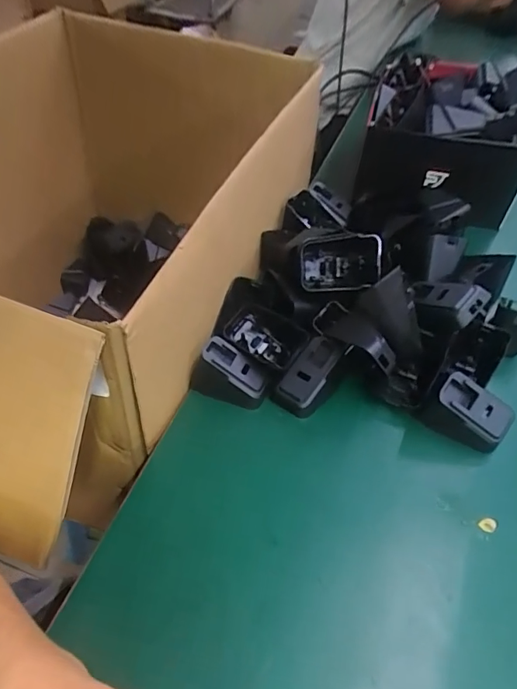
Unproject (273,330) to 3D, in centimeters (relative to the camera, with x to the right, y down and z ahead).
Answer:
(1.1, -0.5, 42.6)

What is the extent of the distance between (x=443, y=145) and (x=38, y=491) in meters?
0.568

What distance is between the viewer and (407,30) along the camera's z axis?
118.9 cm

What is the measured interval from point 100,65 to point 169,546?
28.74 inches

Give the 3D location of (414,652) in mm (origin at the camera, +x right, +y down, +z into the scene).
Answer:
(101, 198, 258)

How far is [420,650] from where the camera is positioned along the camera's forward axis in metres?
0.259

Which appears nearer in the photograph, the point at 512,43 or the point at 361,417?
the point at 361,417

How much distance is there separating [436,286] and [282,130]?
0.227 m

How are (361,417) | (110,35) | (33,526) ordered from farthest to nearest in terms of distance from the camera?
(110,35) > (361,417) > (33,526)

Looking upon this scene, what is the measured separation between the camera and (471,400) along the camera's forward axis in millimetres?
371

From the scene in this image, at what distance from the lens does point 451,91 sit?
2.075ft

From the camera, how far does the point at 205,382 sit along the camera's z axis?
15.73 inches

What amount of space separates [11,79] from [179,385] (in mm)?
752

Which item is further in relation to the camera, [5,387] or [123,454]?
[123,454]

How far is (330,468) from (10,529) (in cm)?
24.6

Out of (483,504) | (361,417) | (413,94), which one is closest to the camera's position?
(483,504)

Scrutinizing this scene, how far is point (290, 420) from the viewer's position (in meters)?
0.388

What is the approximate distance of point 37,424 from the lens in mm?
288

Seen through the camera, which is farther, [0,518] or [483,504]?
[483,504]

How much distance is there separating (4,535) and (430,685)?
0.982 ft

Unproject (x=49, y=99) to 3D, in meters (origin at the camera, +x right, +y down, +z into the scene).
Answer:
(-0.352, -0.381, 0.837)

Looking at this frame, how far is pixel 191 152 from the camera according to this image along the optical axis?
0.820m

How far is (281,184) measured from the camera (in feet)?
1.830
